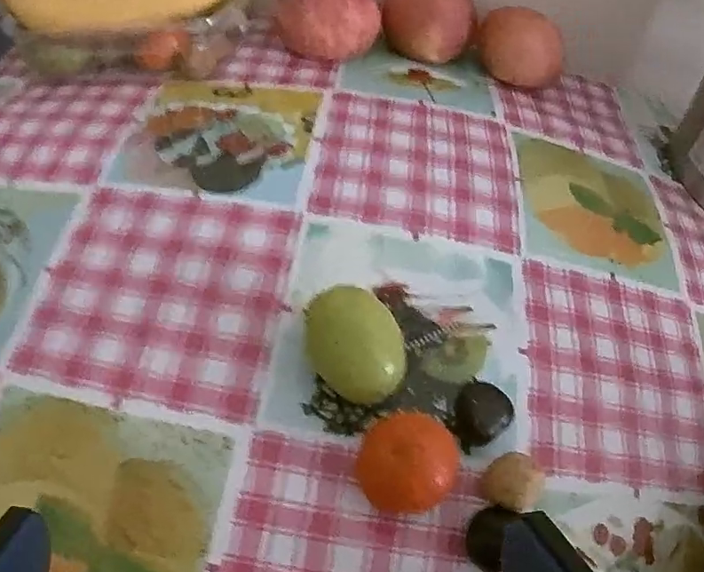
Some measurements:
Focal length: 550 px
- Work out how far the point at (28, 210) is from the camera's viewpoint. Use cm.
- 27.3 centimetres
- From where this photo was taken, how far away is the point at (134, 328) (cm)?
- 23.8 centimetres
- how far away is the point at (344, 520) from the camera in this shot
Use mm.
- 200 millimetres
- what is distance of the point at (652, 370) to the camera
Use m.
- 0.263 metres
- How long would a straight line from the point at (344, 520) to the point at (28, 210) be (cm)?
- 24.1 centimetres
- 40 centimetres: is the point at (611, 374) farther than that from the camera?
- No
